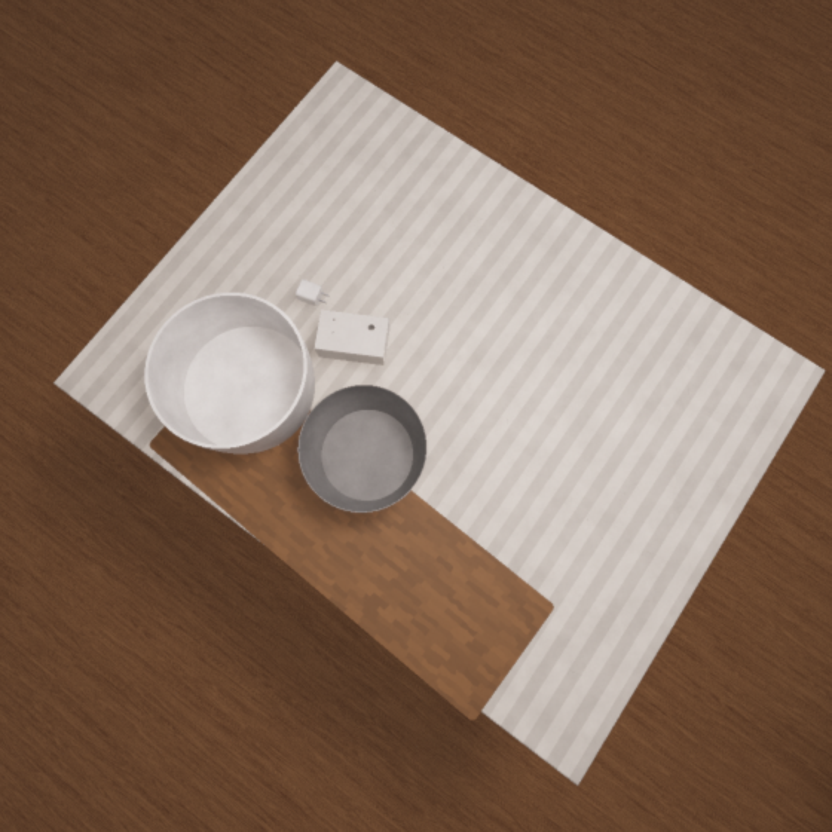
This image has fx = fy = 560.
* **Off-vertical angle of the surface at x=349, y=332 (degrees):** 90°
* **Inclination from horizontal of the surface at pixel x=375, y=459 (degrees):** 0°
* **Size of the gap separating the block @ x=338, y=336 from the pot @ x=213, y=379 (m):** 0.01 m
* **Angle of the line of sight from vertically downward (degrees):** 11°
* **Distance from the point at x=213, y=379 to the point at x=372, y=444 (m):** 0.29 m
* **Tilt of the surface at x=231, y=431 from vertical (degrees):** 90°
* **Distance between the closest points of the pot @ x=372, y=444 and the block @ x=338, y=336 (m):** 0.06 m
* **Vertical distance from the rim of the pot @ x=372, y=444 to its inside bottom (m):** 0.09 m
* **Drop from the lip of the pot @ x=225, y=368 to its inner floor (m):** 0.11 m
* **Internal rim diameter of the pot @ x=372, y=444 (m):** 0.19 m
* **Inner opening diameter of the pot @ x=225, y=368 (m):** 0.23 m
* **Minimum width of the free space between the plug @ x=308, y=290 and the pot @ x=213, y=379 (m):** 0.06 m
